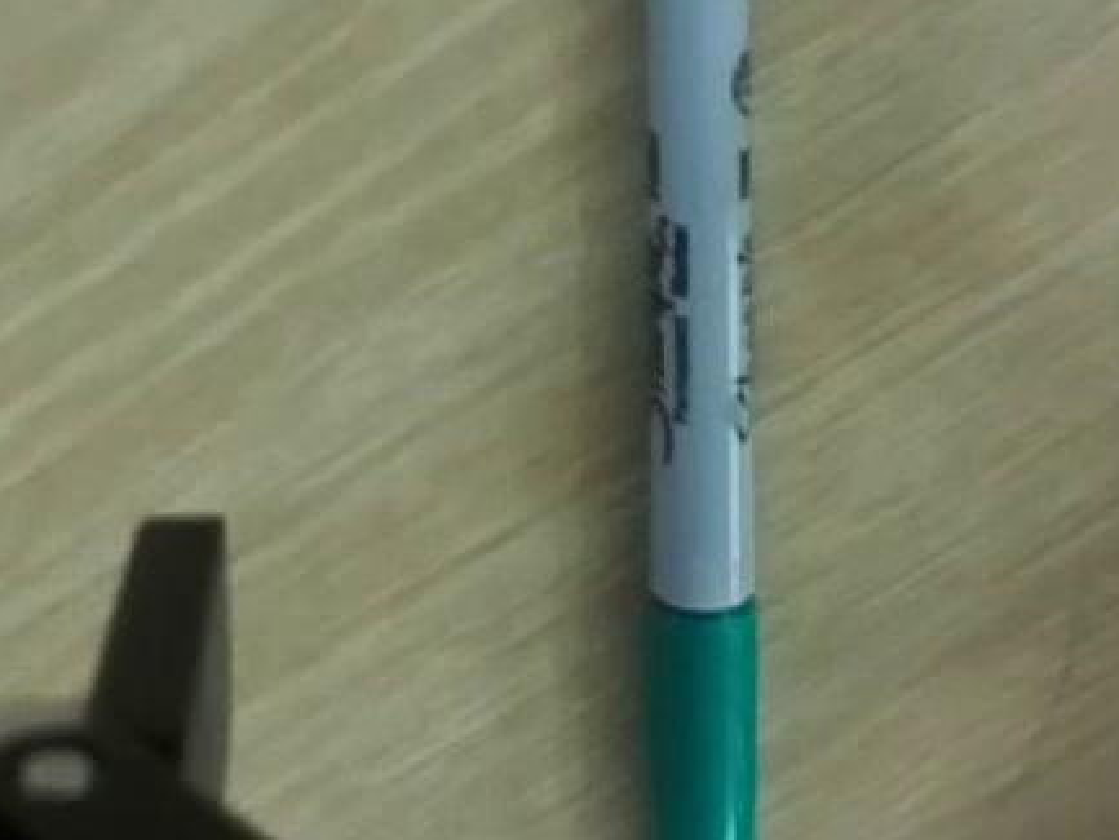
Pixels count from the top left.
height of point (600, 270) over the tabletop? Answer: Its height is 0.0 centimetres.
